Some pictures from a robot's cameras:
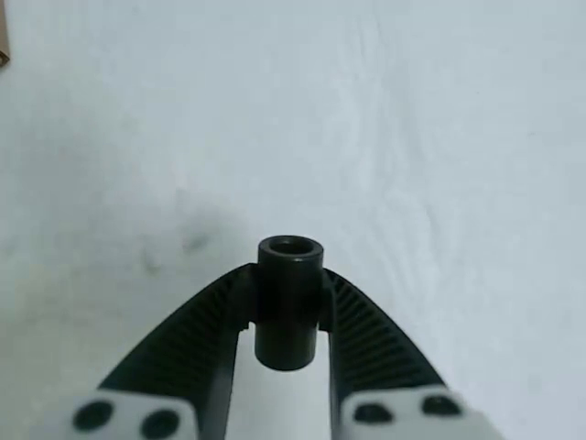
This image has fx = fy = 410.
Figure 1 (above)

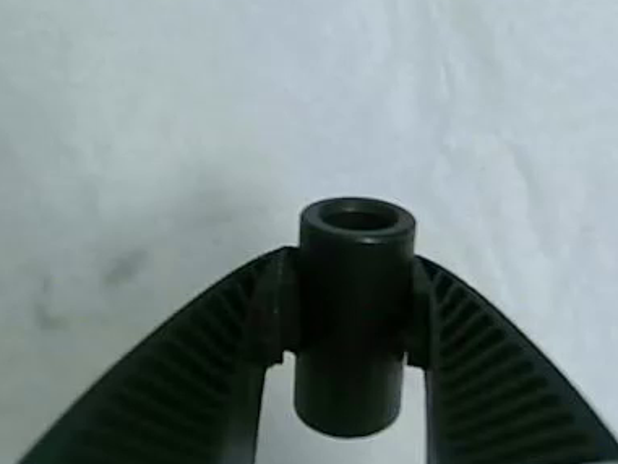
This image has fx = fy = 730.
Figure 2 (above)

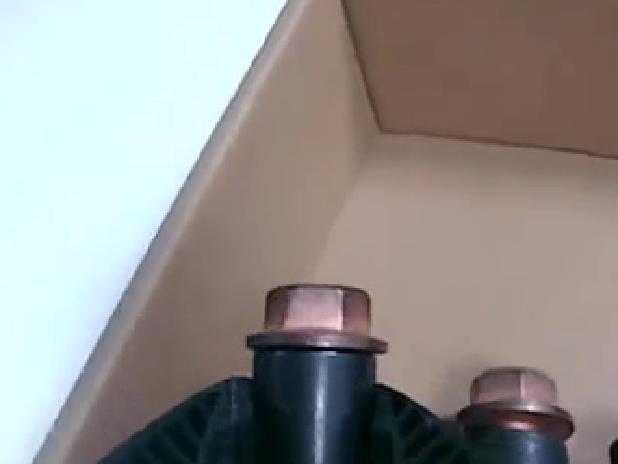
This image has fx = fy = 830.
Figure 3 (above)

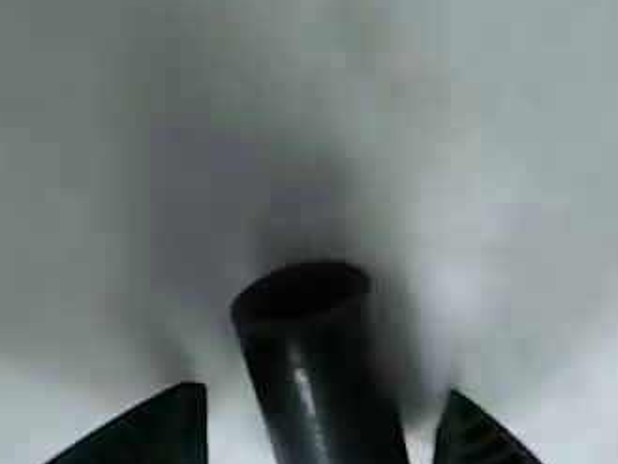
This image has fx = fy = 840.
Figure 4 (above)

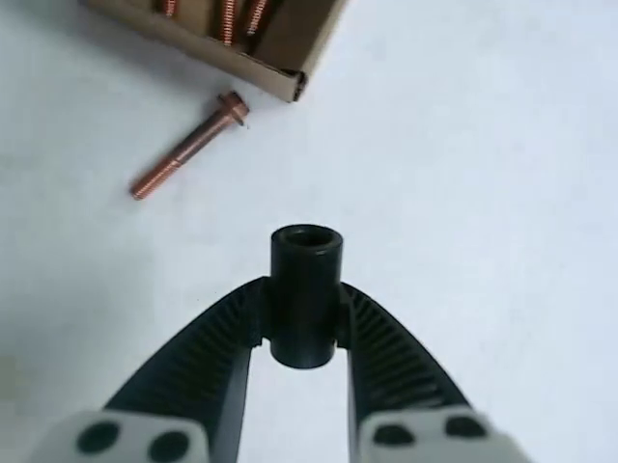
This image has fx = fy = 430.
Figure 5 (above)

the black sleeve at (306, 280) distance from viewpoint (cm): 12
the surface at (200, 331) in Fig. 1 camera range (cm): 10
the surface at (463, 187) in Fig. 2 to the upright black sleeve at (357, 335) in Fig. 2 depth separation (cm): 5
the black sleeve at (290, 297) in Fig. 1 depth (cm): 12
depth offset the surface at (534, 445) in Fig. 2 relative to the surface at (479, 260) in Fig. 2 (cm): -9
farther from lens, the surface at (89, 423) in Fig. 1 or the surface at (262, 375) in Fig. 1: surface at (262, 375) in Fig. 1
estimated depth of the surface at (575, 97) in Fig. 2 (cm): 17
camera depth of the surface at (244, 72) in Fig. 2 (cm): 19
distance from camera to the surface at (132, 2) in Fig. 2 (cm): 20
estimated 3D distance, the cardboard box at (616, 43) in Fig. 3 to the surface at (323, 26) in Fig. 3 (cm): 6
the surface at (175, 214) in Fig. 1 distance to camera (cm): 18
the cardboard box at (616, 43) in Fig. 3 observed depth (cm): 18
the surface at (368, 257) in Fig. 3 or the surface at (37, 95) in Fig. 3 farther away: surface at (37, 95) in Fig. 3
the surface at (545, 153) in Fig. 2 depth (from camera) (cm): 17
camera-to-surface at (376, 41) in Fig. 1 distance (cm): 19
